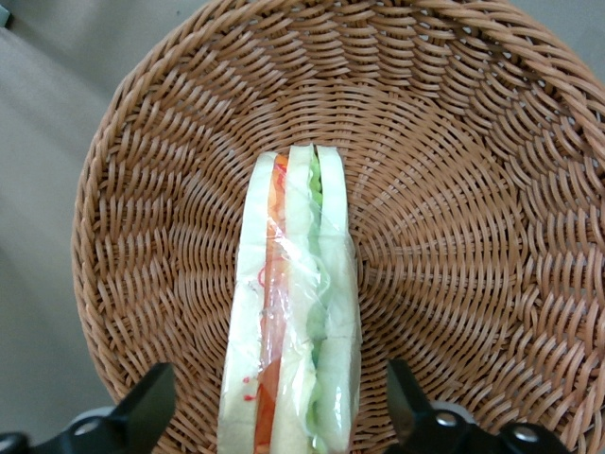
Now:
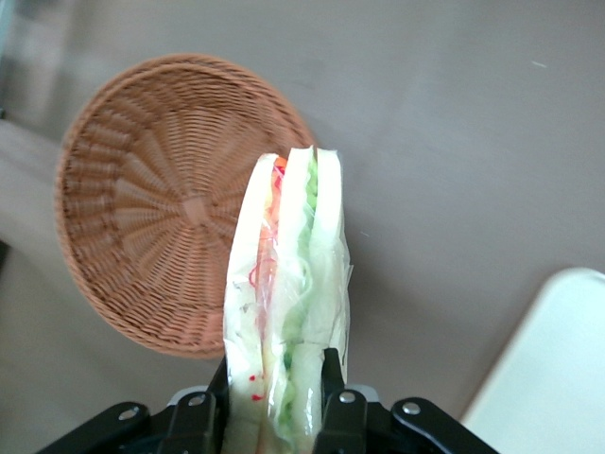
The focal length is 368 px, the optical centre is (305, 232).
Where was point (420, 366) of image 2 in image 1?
out of view
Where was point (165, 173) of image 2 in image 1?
hidden
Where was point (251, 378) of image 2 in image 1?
moved
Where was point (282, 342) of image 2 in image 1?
moved
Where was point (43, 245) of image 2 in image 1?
[39, 247]
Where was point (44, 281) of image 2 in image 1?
[32, 303]
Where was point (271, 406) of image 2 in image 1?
moved
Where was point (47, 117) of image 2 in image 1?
[85, 42]
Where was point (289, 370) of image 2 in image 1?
moved
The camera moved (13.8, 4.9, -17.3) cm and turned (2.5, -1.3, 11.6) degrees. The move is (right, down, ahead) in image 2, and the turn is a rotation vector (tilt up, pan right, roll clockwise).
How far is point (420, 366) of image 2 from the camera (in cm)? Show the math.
Same point in image 1: out of view, so can't triangulate
Depth by eye ≈ 37.7 cm
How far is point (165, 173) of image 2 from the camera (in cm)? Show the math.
Same point in image 1: hidden, so can't triangulate
Depth by eye ≈ 40.4 cm
